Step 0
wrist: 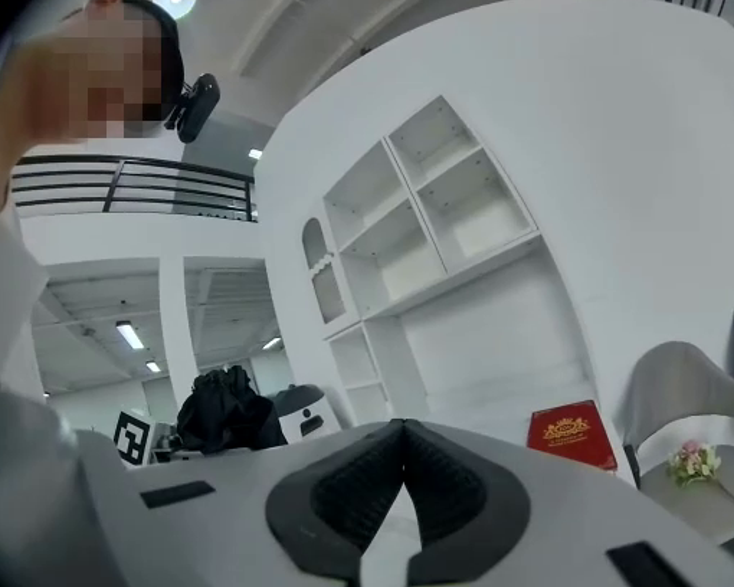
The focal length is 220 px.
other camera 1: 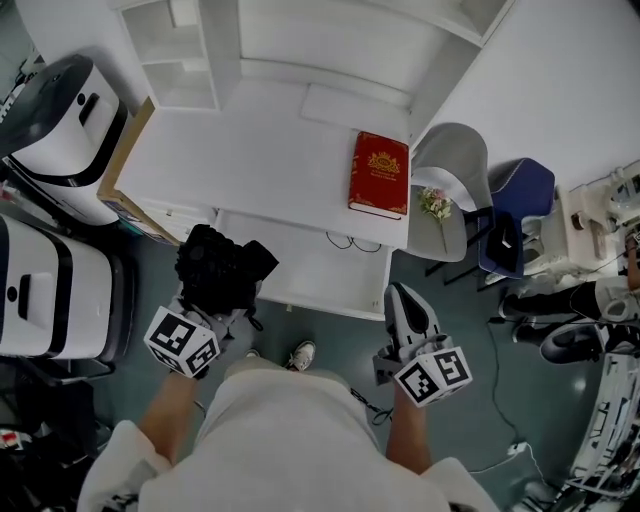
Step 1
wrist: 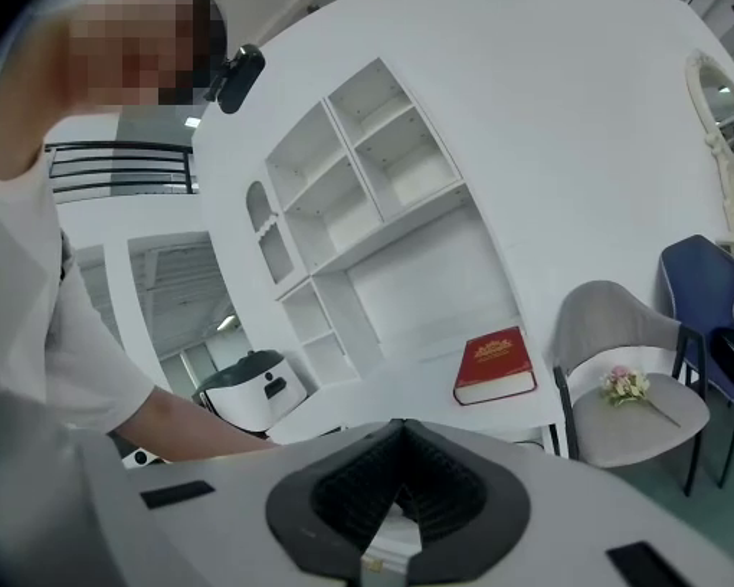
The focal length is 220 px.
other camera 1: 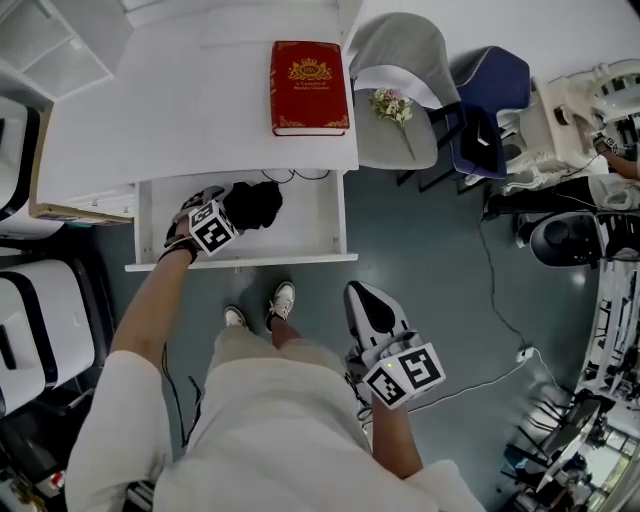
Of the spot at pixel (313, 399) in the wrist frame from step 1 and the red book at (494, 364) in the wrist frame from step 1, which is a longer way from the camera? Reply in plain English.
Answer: The spot at pixel (313, 399) in the wrist frame from step 1 is the farther one.
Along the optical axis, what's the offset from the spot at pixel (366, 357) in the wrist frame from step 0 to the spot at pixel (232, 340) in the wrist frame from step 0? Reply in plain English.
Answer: by 139.2 inches
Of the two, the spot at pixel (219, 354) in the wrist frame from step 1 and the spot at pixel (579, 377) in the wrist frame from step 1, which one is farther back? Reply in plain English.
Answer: Farther: the spot at pixel (219, 354) in the wrist frame from step 1
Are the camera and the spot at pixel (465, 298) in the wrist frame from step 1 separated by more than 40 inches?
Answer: no
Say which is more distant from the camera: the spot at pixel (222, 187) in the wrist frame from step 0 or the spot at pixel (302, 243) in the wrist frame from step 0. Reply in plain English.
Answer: It would be the spot at pixel (222, 187) in the wrist frame from step 0.
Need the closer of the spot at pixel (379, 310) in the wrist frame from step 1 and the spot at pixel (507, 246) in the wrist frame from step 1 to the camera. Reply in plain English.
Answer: The spot at pixel (507, 246) in the wrist frame from step 1 is closer.
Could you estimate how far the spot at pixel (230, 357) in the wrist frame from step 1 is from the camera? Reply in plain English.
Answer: Depth: 228.1 inches.
